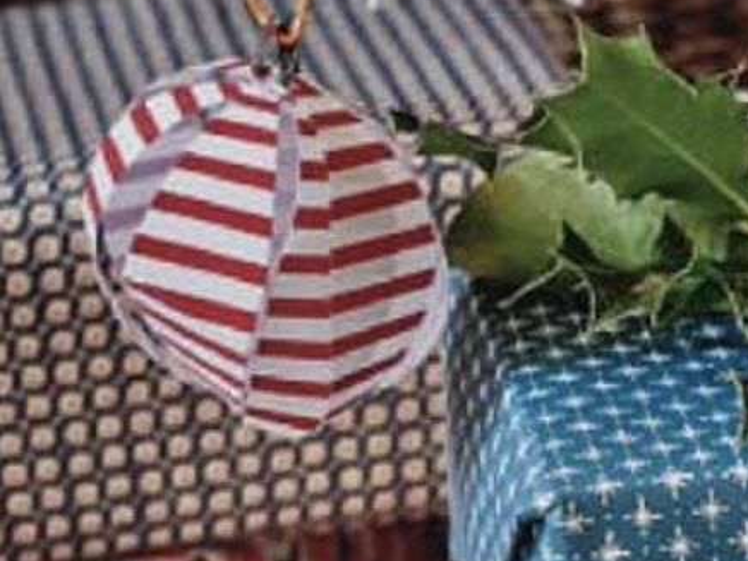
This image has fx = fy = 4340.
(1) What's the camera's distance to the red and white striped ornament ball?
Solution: 843mm.
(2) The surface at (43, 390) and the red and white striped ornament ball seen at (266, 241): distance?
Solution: 151mm.
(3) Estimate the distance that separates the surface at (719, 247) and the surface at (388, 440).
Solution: 162mm.
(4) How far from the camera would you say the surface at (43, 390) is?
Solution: 980mm.
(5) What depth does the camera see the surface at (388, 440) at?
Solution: 1003mm.
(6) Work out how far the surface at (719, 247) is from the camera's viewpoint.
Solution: 862mm.
